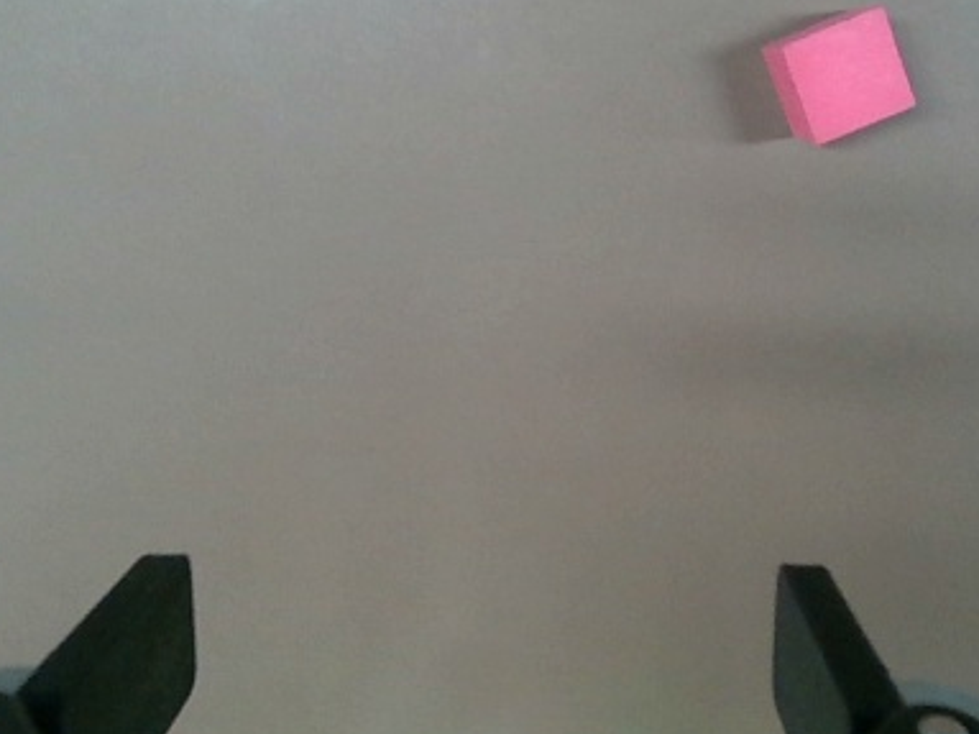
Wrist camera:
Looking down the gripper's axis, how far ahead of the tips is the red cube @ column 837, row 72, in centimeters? 39.7 centimeters
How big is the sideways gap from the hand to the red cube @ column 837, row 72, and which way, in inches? right by 6.7 inches
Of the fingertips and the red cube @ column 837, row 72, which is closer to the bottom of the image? the fingertips
